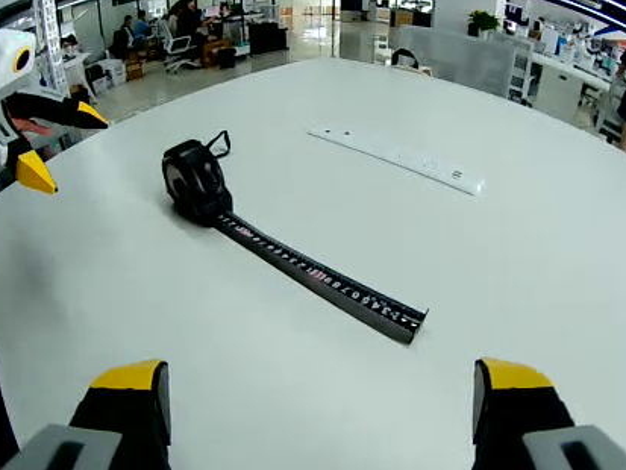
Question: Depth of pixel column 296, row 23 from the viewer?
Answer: ~485cm

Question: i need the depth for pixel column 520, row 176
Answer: ~43cm

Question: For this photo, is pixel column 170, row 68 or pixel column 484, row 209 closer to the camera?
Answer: pixel column 484, row 209

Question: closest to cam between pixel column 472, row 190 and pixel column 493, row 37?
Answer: pixel column 472, row 190

